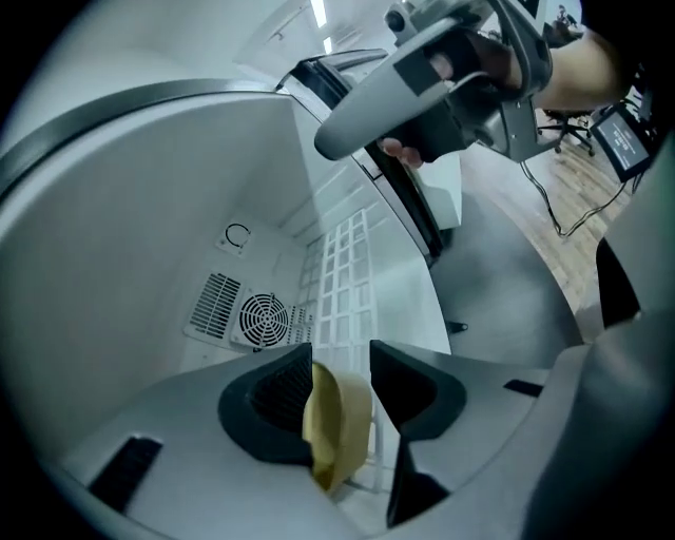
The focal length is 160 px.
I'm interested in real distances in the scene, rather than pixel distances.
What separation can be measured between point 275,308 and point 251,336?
6.1cm

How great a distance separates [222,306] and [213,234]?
11.6 cm

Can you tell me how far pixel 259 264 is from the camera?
26.2 cm

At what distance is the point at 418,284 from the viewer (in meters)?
0.35

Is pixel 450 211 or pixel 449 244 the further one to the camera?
pixel 449 244

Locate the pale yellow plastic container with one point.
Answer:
(339, 428)

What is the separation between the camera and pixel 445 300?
0.34m

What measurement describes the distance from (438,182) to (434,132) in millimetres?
224

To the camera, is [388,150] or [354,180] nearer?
[388,150]

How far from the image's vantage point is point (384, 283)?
16.31 inches

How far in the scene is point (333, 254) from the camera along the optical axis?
26.7cm

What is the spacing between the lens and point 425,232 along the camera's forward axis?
0.34m

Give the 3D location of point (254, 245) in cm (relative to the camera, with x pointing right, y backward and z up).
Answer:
(-15.4, -26.7, 4.2)

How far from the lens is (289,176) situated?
221 mm

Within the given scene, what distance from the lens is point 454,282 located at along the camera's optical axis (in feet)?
1.12

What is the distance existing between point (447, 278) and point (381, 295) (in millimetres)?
177

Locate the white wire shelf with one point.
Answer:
(341, 277)

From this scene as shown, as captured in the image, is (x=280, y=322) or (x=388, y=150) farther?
(x=280, y=322)

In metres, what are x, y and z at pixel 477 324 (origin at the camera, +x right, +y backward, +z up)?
(0.292, -0.265, -0.120)
